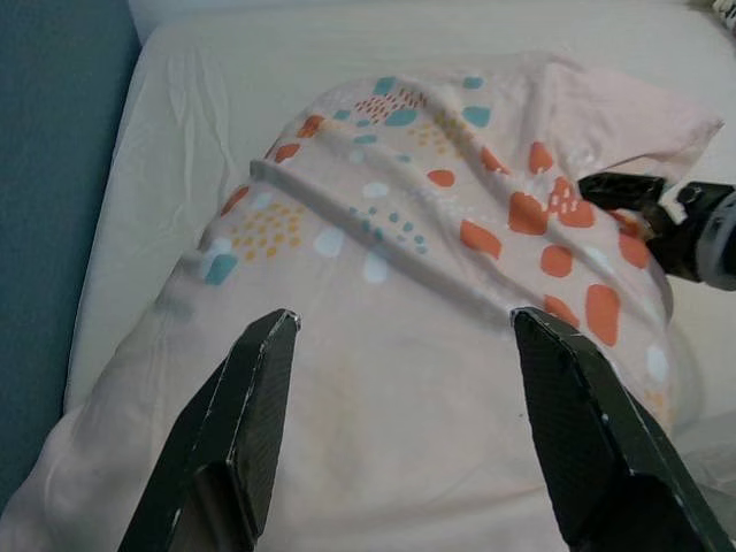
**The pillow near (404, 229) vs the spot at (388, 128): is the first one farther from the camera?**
no

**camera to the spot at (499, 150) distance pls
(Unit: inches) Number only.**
14.4

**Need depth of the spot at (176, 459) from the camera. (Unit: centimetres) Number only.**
6.8

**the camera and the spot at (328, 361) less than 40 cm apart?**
yes

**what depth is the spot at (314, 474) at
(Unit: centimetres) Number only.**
21.0

